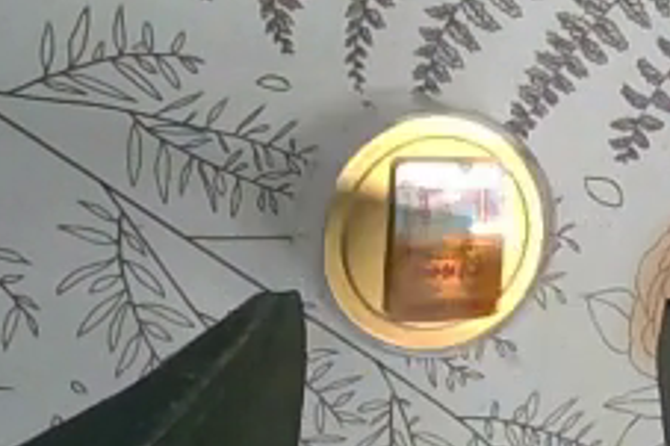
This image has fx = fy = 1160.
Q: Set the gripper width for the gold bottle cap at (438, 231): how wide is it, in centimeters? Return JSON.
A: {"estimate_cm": 3.5}
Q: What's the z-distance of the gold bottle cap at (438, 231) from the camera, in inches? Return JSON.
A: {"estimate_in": 7.1}
